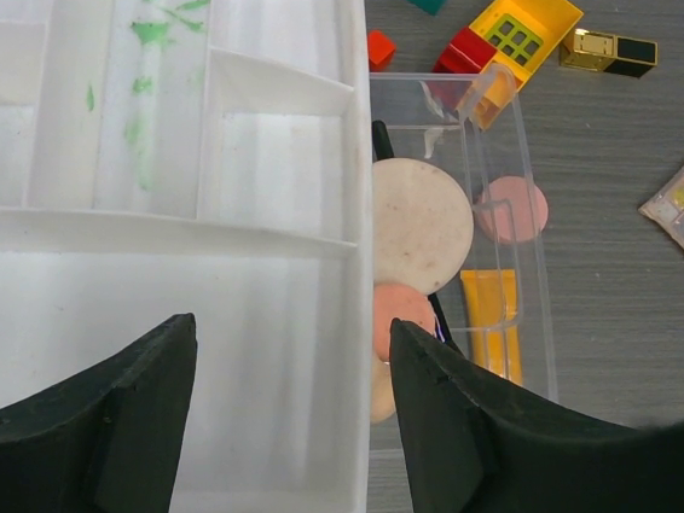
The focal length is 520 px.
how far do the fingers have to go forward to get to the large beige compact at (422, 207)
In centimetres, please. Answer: 15.0 centimetres in the pointing direction.
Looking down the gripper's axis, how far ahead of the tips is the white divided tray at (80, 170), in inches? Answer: Around 2.8 inches to go.
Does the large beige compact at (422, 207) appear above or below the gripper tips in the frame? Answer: In the frame, the large beige compact at (422, 207) is above the gripper tips.
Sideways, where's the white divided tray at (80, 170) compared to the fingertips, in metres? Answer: 0.080 metres left, more or less.
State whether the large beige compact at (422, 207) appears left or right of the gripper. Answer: Looks like right.
